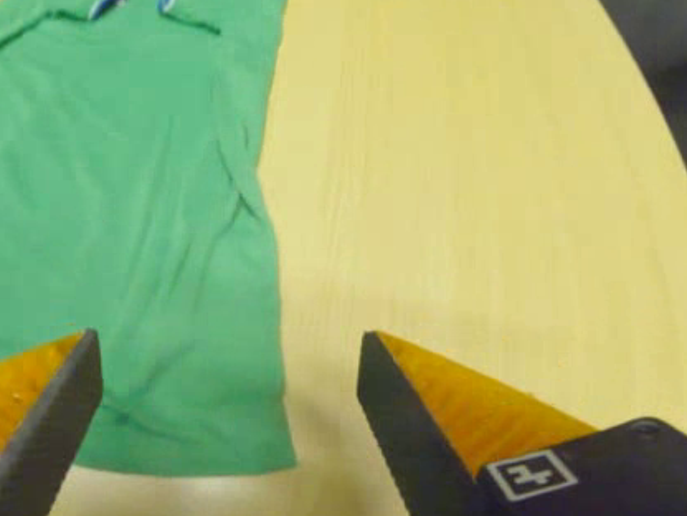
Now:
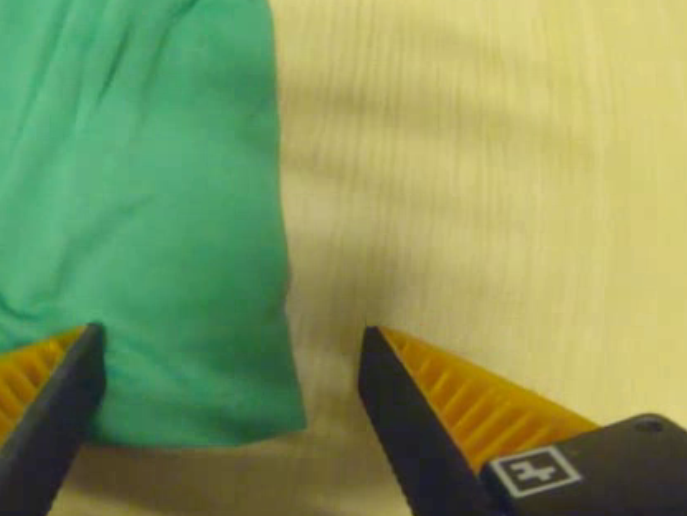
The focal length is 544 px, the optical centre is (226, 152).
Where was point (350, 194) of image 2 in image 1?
[327, 346]
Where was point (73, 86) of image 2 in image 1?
[154, 281]
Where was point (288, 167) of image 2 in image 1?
[289, 331]
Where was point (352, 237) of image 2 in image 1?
[326, 359]
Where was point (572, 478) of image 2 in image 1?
on the gripper
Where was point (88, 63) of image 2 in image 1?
[163, 267]
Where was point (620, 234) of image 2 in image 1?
[520, 360]
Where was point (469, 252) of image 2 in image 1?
hidden
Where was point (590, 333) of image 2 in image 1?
hidden
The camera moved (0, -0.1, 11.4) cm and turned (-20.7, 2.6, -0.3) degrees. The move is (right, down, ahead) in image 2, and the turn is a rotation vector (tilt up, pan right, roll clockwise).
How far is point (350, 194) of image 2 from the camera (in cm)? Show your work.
Match in image 1: (327, 346)
Lens distortion: too large to triangulate
Depth ≈ 16.5 cm
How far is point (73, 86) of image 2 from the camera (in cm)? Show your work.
Match in image 1: (154, 281)
Lens distortion: too large to triangulate
Depth ≈ 17.9 cm
